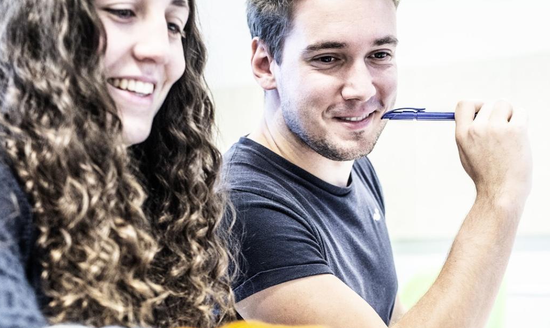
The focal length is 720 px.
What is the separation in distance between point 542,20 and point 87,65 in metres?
3.53

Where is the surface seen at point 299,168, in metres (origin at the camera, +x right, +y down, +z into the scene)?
(0.04, 0.01, 1.19)

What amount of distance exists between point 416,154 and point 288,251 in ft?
11.3

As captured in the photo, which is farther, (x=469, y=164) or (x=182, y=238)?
(x=469, y=164)

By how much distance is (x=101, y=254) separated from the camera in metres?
0.63

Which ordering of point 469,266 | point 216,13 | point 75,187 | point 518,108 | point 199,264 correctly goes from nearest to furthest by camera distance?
point 75,187 < point 199,264 < point 469,266 < point 518,108 < point 216,13

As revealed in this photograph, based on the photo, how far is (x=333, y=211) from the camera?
1216 millimetres

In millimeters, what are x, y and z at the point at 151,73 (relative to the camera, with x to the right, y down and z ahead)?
(-126, -92, 732)

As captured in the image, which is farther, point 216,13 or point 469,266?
point 216,13

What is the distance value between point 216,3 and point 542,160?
204 centimetres

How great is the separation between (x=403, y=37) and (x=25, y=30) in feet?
11.5

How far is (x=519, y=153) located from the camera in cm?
107

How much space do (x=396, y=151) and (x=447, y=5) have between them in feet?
3.53

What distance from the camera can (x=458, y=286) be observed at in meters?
0.96

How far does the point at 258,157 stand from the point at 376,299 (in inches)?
12.4

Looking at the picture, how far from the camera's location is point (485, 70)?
4.25 m

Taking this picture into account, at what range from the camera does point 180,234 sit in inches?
32.5

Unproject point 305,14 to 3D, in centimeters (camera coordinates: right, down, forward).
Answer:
(5, -25, 119)

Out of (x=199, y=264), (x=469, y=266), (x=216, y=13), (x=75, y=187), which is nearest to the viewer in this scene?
(x=75, y=187)

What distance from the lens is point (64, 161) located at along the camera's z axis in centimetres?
64

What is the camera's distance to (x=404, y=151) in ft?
14.3

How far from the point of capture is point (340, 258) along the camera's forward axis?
3.79ft
